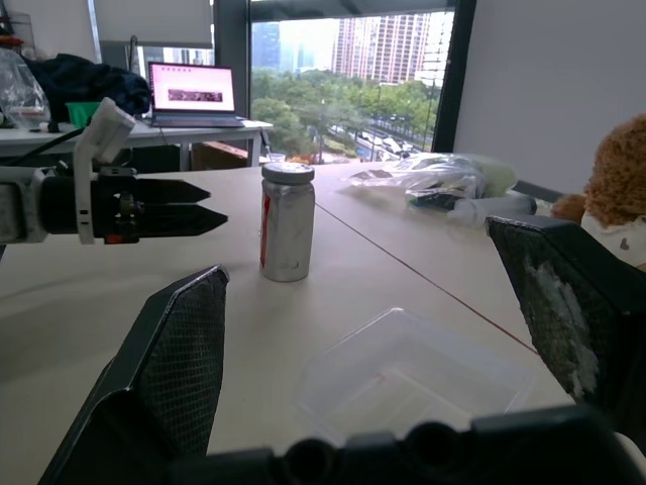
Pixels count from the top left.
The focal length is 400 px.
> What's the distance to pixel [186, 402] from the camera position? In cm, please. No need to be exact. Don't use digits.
Seven centimetres.
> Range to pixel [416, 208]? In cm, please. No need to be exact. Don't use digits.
Sixty-two centimetres.
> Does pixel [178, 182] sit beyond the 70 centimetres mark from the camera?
No.
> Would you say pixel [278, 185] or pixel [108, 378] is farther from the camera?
Pixel [278, 185].
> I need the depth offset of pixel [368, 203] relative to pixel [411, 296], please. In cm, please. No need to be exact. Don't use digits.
Twenty-five centimetres.
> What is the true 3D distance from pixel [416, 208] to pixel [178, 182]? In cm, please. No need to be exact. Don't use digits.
Thirty-eight centimetres.
